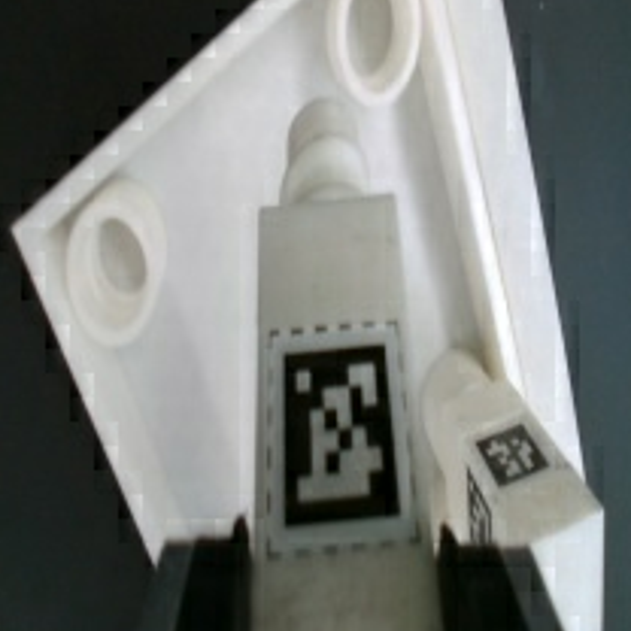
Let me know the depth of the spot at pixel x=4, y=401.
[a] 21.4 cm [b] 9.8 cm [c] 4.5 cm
[a]

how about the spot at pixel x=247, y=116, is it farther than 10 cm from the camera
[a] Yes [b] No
[a]

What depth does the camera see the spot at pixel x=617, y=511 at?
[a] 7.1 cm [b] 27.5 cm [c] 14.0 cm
[b]

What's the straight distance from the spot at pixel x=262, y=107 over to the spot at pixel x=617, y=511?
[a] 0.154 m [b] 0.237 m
[b]

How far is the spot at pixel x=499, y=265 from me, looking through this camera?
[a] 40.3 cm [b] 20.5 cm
[b]

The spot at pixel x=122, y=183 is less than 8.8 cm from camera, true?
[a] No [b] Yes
[a]

